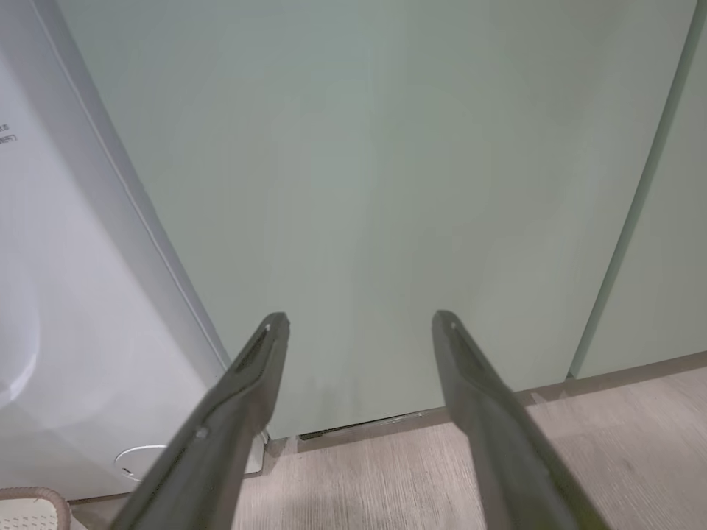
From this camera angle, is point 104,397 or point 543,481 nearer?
point 543,481

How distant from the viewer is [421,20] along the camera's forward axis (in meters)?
0.243

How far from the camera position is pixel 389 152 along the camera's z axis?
0.288 meters

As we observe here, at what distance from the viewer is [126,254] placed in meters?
0.293

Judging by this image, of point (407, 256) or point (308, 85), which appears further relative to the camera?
point (407, 256)

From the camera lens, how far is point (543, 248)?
14.33 inches

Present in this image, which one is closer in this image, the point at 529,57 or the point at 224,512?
the point at 224,512

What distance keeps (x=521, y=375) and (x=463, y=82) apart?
1.267 ft

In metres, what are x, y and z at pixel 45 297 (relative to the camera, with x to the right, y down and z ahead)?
(-0.261, 0.027, 0.300)

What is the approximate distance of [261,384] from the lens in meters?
0.082

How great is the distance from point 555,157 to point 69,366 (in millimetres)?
494

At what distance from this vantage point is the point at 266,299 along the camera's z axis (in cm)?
34.8

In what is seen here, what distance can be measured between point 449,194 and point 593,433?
18.85 inches

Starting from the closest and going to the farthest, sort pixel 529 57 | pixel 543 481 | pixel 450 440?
pixel 543 481 < pixel 529 57 < pixel 450 440

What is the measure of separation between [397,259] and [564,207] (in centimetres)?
16.5

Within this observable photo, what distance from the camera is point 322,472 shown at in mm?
529

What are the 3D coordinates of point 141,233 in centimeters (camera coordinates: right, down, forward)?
(-17.2, -2.5, 29.7)

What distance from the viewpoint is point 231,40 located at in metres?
0.235

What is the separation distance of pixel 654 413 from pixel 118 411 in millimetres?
763

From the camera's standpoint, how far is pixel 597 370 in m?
0.501

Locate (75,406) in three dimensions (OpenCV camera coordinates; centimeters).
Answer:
(-30.6, 15.5, 37.9)

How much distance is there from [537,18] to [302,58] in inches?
6.39

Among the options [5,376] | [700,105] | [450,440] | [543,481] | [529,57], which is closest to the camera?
[543,481]
